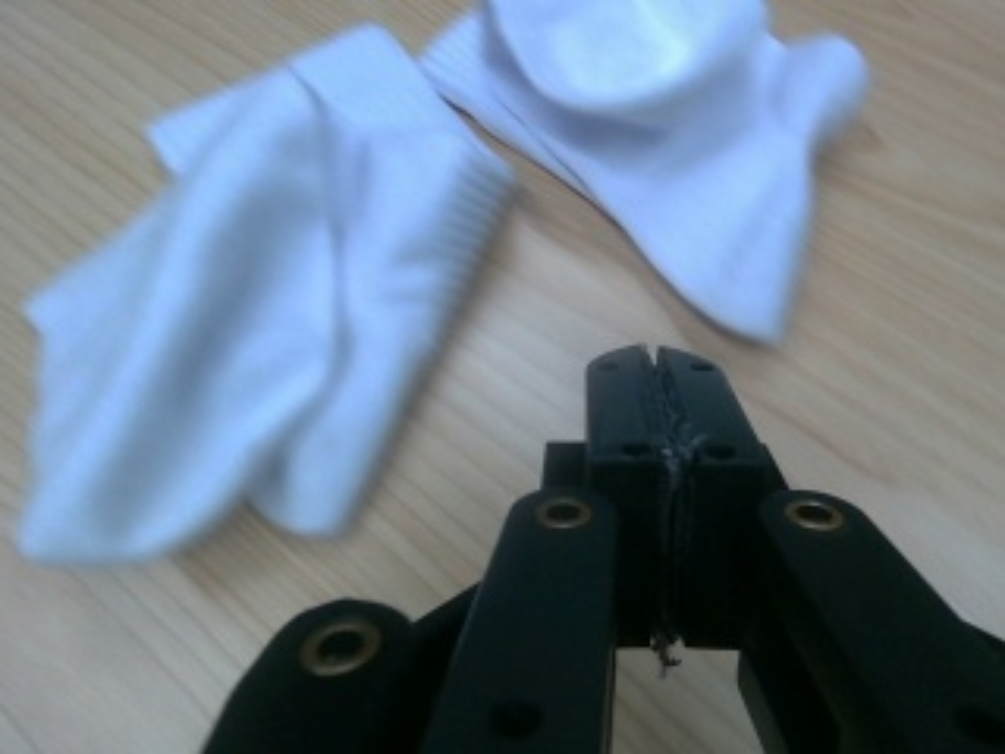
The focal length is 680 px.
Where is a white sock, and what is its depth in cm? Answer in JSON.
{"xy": [196, 325], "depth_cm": 15.4}
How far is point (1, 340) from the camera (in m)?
0.152
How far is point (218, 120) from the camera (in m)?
0.179
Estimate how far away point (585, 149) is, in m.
0.175
